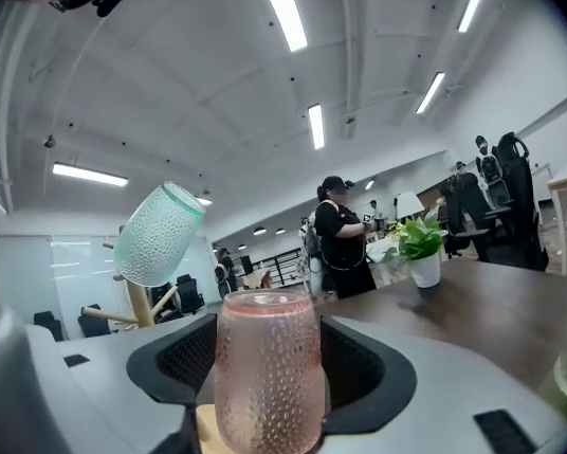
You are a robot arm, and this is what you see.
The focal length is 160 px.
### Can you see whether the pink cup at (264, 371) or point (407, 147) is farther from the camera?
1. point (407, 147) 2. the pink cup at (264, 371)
1

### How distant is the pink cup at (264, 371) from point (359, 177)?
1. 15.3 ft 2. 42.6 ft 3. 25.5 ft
1

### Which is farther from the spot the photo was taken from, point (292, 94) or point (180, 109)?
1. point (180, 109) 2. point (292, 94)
2

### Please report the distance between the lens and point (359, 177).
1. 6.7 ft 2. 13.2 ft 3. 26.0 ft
2

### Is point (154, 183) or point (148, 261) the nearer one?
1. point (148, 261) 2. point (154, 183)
1

